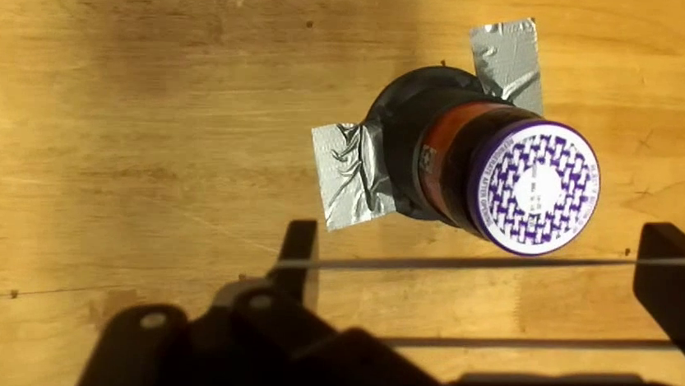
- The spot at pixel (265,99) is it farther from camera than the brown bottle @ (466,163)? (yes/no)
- yes
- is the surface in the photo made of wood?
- yes, it looks like wood
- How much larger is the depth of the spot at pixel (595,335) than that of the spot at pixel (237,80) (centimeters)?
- approx. 9.8 centimeters
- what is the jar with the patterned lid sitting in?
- it's sitting in a round black holder.
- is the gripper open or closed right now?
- the gripper is open, with its fingers spread wide apart.
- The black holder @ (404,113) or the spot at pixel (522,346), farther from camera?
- the spot at pixel (522,346)
